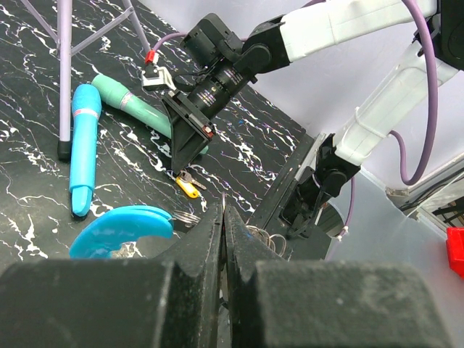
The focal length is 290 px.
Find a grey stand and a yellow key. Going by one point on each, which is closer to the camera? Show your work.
Grey stand: at (61, 39), depth ≈ 37.2 cm
Yellow key: at (187, 188), depth ≈ 48.5 cm
Compare the depths: 37.2 < 48.5
Closer to the camera: grey stand
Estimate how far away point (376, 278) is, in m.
0.033
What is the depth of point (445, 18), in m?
0.327
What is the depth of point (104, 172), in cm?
43.7
